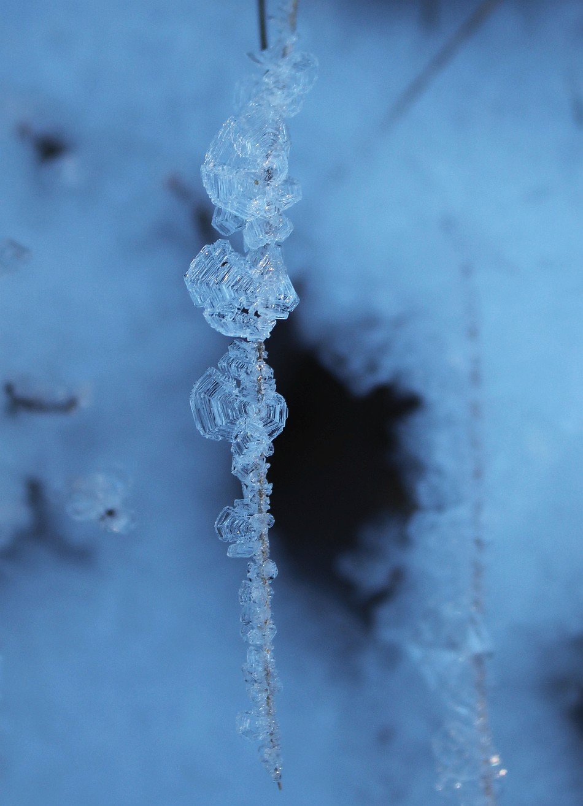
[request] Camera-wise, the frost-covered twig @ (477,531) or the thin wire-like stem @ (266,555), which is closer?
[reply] the thin wire-like stem
